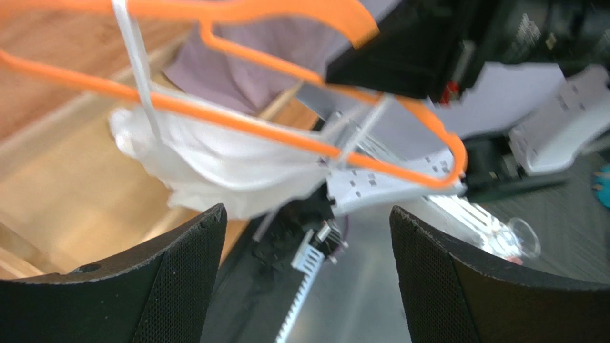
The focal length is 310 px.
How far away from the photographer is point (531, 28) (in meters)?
0.193

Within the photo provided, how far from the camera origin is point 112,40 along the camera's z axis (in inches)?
23.36

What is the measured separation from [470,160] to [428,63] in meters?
0.255

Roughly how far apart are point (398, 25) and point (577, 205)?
340.6cm

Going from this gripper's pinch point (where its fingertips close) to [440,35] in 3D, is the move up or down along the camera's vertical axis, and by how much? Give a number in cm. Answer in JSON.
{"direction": "up", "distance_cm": 11.0}

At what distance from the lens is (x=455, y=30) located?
195mm

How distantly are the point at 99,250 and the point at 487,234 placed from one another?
83.5 cm

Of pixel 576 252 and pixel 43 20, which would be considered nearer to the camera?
pixel 43 20

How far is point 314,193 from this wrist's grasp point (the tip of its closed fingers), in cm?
31.4

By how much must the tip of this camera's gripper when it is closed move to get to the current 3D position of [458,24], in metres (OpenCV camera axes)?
(0.094, -0.113, 0.042)

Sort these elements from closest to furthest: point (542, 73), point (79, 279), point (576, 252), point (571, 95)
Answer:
point (79, 279), point (571, 95), point (542, 73), point (576, 252)

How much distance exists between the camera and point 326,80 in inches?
9.31

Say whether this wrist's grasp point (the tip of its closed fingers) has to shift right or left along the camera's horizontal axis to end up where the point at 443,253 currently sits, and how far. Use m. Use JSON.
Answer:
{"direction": "right", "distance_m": 0.041}

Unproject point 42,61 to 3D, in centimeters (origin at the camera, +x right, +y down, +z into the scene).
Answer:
(-45.4, -19.3, 52.1)

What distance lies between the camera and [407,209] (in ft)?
2.361

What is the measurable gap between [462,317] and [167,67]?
2.139ft

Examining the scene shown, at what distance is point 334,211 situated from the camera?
467 mm

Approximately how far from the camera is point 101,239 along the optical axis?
444 millimetres

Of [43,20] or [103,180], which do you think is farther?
[43,20]

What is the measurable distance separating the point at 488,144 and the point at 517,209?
2.296 meters

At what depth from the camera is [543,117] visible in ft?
1.127

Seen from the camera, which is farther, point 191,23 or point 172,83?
point 191,23

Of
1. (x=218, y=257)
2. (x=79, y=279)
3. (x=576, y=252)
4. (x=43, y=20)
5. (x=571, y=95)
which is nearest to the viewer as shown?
(x=79, y=279)

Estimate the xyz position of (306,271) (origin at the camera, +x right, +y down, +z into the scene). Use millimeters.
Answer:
(-5, 173, 552)

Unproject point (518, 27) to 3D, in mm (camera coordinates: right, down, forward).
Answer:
(131, -92, 192)

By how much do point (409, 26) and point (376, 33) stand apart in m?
0.022

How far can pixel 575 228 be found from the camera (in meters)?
2.512
